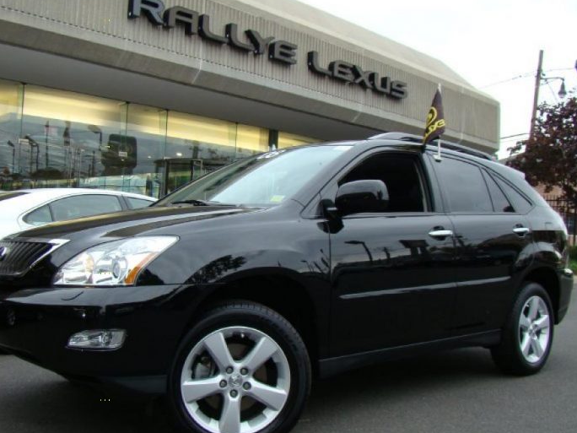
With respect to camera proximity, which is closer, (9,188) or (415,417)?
(415,417)

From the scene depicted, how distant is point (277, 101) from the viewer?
1482cm

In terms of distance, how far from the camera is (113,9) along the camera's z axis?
11461 mm

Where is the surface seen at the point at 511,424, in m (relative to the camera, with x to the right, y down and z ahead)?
(1.36, 1.27, 3.61)

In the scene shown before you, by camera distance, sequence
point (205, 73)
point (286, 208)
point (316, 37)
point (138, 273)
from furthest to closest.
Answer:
1. point (316, 37)
2. point (205, 73)
3. point (286, 208)
4. point (138, 273)

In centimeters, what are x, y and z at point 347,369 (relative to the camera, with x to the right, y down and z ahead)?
(34, 89, 340)

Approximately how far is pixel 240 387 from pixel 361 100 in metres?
14.6

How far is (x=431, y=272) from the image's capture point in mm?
3856

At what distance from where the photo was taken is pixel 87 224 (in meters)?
3.10

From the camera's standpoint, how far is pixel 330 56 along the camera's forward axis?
1597 centimetres

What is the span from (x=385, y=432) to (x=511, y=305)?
68.9 inches

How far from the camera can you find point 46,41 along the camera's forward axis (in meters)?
10.8

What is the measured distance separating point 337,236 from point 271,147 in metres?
14.7

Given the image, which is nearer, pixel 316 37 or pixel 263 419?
pixel 263 419

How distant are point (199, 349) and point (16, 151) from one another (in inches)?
476

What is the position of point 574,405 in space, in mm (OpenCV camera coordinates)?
(1952, 1294, 4057)

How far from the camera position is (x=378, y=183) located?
3386mm

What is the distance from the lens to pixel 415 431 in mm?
3406

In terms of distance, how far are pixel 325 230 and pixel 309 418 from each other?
1165mm

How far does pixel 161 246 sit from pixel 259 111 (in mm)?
13255

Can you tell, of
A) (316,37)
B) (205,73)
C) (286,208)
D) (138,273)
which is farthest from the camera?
(316,37)

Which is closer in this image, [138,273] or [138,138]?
[138,273]

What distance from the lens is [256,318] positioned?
116 inches
